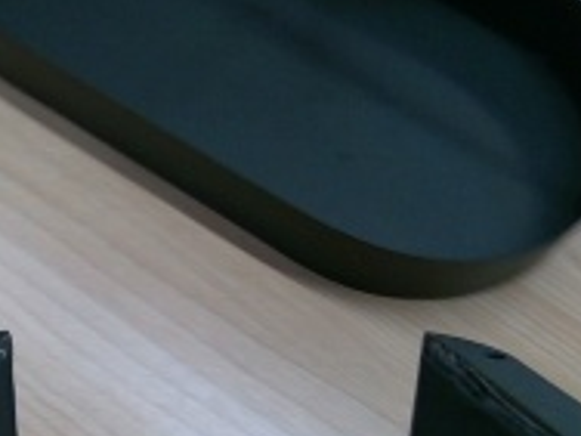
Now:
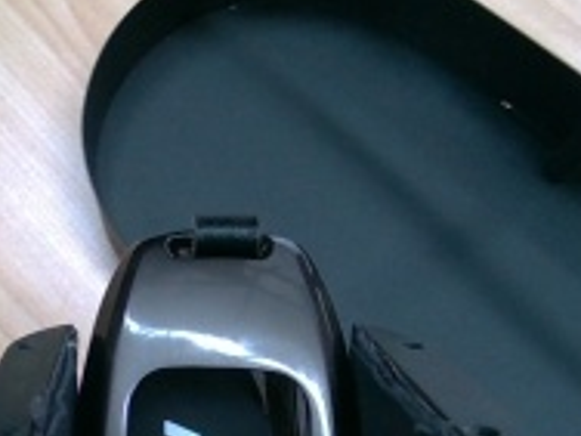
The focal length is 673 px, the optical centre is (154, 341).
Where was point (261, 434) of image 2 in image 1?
moved
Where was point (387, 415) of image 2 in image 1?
on the gripper
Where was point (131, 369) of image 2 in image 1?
moved
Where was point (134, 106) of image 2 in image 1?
out of view
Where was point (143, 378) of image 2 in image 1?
moved
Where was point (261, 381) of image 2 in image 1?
moved
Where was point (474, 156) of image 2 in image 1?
out of view
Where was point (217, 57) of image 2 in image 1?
out of view
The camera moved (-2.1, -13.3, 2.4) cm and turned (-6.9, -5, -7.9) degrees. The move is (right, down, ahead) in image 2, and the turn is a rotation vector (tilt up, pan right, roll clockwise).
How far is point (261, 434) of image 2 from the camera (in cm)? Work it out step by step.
Match in image 1: it moved, so can't triangulate
Depth by eye ~ 8.8 cm
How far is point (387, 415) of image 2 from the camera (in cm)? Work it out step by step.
Match in image 1: it moves with the camera, so can't triangulate
Depth by eye ~ 8.5 cm
